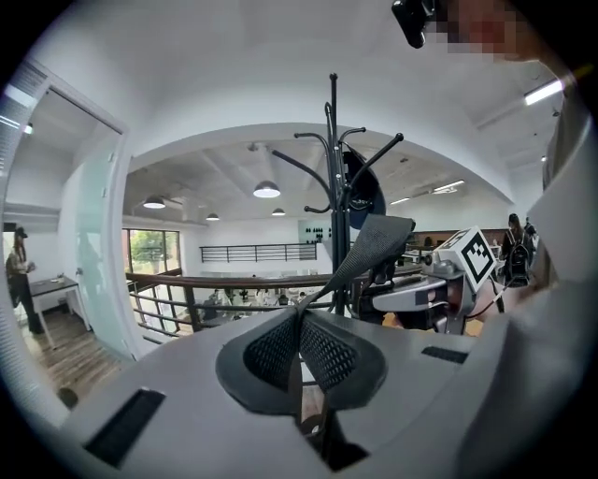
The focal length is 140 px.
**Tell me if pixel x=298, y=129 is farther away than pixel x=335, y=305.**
Yep.

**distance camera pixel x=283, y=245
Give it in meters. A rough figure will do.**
Approximately 6.7m.

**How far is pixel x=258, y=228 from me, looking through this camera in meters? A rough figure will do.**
Approximately 6.4m.

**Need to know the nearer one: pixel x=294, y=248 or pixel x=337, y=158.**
Pixel x=337, y=158.

